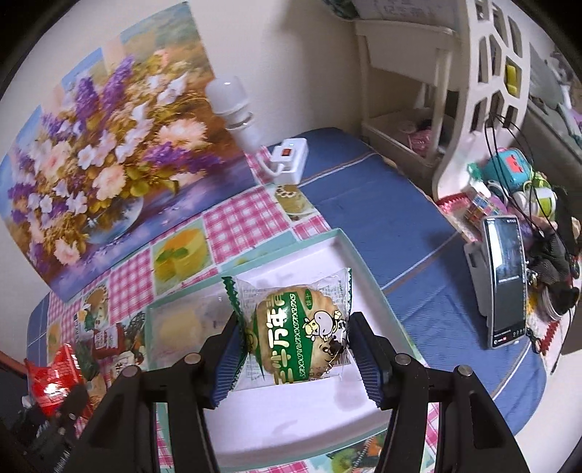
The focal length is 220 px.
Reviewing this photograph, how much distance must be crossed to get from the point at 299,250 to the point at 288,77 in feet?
1.24

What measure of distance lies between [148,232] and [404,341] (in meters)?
0.45

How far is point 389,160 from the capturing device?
1.284ft

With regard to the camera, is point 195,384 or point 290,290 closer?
point 195,384

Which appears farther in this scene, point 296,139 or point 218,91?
point 296,139

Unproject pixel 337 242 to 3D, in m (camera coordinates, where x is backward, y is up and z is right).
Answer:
(-0.298, 0.019, 0.057)

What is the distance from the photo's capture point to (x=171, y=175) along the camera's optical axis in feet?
1.08

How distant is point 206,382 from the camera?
6.4cm

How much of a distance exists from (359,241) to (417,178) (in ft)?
0.82

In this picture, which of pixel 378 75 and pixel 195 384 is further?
pixel 378 75

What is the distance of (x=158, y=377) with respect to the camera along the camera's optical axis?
63 mm

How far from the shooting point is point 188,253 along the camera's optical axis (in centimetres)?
34.4

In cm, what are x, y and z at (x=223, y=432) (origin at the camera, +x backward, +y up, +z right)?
(-19.3, -20.7, -8.4)

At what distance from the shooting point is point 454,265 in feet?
0.85

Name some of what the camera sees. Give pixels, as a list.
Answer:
- phone (507, 277)
- green-and-clear wrapped round cake (295, 328)

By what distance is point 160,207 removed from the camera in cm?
35.1

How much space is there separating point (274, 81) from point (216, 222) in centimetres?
32.1

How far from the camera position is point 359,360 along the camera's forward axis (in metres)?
0.09
